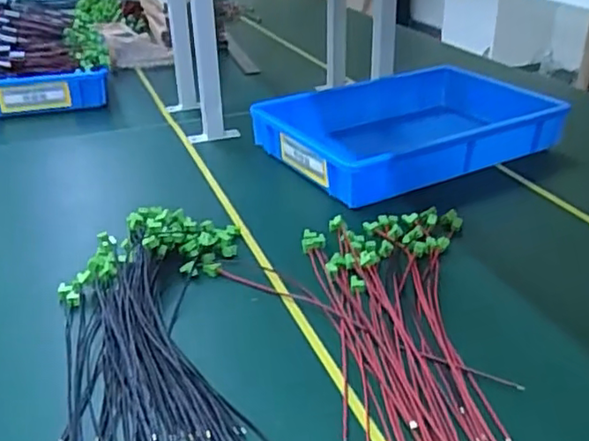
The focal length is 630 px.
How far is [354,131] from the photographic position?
3.521ft

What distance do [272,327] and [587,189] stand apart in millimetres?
576

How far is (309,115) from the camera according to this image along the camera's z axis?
40.78 inches

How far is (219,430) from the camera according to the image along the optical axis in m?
0.506

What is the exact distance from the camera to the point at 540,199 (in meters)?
0.844

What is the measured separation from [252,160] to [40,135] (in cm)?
35.7

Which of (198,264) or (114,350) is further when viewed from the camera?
(198,264)

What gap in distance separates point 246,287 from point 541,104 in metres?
0.549

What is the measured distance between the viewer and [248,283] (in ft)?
2.261

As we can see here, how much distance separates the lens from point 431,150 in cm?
86.1

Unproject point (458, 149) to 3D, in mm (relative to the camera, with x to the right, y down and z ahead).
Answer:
(230, -99, 879)

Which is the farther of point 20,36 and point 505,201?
point 20,36

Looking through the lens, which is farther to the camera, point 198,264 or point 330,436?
point 198,264

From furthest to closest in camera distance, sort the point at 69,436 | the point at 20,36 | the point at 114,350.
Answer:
the point at 20,36
the point at 114,350
the point at 69,436

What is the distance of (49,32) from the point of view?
1.138m

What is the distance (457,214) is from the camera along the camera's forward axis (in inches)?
31.44

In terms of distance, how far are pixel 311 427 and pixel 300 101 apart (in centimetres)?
61.0

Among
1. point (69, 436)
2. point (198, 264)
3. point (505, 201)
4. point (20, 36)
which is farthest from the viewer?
point (20, 36)

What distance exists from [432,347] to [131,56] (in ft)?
3.305

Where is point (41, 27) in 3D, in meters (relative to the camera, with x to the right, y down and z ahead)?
(-0.456, -0.348, 1.132)

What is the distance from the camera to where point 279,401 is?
542 millimetres

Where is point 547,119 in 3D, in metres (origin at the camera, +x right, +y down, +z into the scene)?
(0.387, -0.155, 0.960)

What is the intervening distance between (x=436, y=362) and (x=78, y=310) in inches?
14.09
